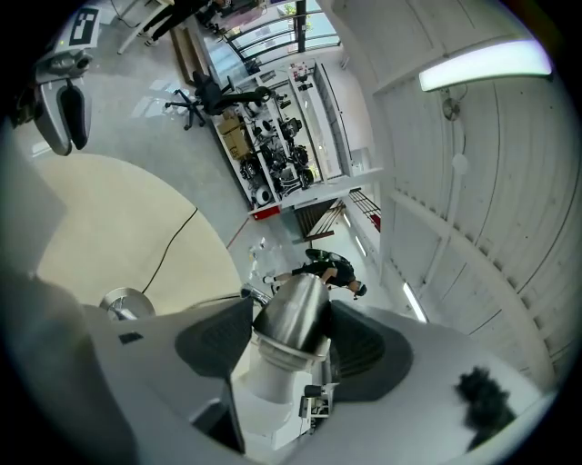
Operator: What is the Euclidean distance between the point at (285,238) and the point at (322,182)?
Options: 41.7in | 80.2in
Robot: 80.2in
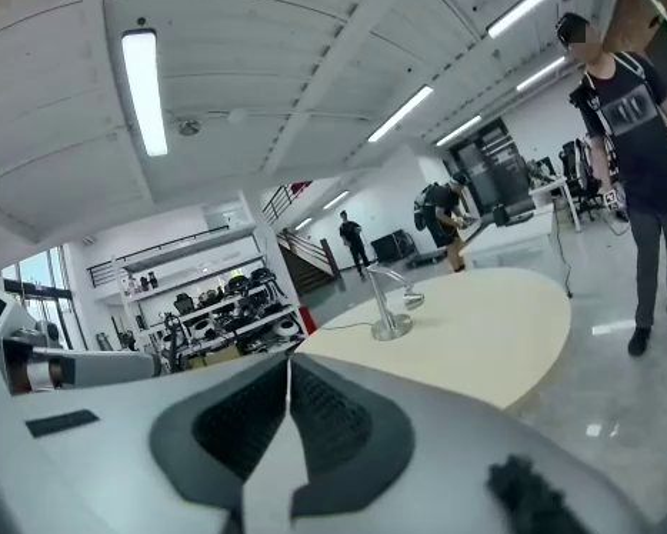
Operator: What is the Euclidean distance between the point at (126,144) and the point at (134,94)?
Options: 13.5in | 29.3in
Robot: 29.3in
